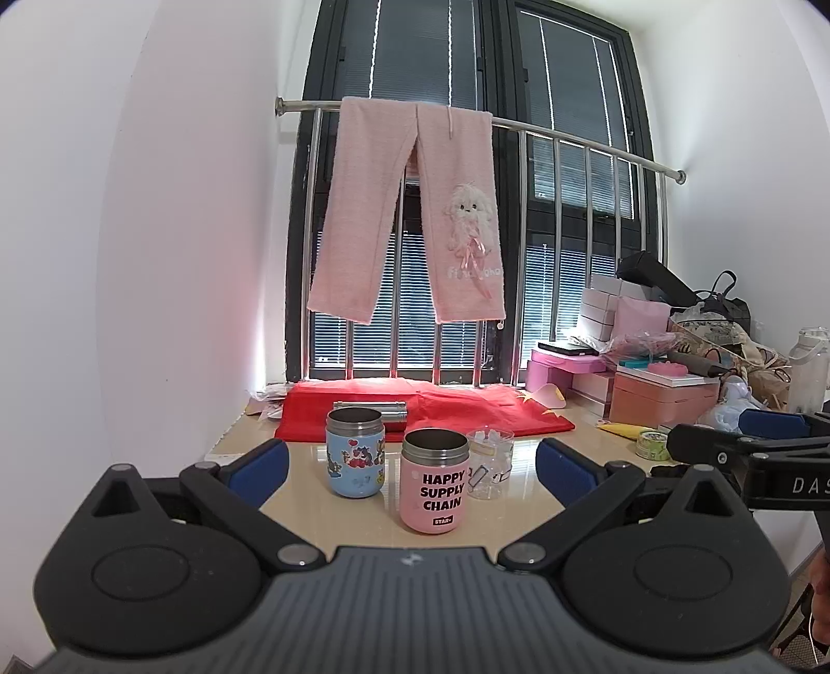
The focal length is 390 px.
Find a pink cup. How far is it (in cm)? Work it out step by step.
Pixel: (433, 454)
Opposite edges: (399, 478), (466, 484)
Apparent span = sqrt((466 - 399)**2 + (484 - 478)**2) = 67 px
Physical span ~ 7.6 cm
Depth = focal length * physical span / apparent span = 390 * 7.6 / 67 = 44.2 cm
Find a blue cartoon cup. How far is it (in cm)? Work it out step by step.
Pixel: (356, 431)
Opposite edges: (327, 452), (384, 452)
Apparent span = 384 - 327 = 57 px
Physical span ~ 7.7 cm
Depth = focal length * physical span / apparent span = 390 * 7.7 / 57 = 52.7 cm
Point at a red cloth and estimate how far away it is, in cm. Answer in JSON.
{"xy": [462, 410], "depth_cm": 89.9}
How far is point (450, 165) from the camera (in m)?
1.027
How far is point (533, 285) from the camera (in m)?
1.231
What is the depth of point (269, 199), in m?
1.060
